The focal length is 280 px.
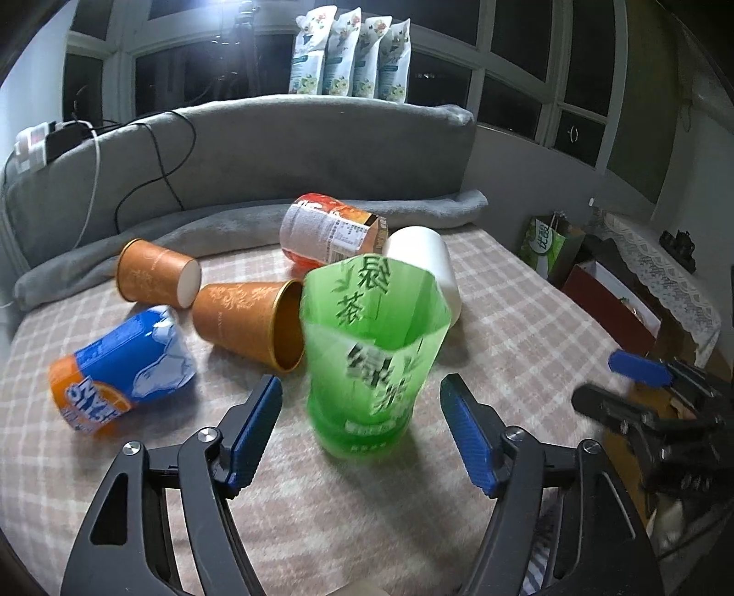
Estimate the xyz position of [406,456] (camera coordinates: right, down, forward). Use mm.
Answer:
(31, 104, 172)

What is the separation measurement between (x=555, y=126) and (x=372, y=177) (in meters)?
1.821

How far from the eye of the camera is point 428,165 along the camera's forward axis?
435mm

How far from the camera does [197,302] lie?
201mm

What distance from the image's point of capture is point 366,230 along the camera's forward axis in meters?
0.259

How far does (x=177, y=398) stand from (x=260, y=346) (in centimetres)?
9.1

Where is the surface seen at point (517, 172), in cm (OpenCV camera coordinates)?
(35.3, -30.0, 51.8)

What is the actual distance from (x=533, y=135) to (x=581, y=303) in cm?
149.1

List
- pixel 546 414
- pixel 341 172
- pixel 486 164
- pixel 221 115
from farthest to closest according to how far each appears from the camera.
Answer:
pixel 486 164 → pixel 341 172 → pixel 221 115 → pixel 546 414

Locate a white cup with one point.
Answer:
(427, 262)

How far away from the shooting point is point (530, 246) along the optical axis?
2.127 feet

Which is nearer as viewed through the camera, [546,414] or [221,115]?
[546,414]

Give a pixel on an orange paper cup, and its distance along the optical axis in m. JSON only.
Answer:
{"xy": [248, 321], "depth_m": 0.183}

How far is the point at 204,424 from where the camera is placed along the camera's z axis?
0.171m

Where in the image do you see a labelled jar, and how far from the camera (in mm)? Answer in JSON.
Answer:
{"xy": [328, 232], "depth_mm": 268}

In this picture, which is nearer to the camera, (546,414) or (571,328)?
(546,414)

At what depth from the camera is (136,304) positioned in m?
0.252

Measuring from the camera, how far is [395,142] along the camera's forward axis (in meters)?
0.387

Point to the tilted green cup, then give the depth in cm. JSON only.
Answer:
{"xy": [372, 358], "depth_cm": 9.7}

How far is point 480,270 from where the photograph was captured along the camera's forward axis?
0.365m

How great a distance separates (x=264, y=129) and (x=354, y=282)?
304mm
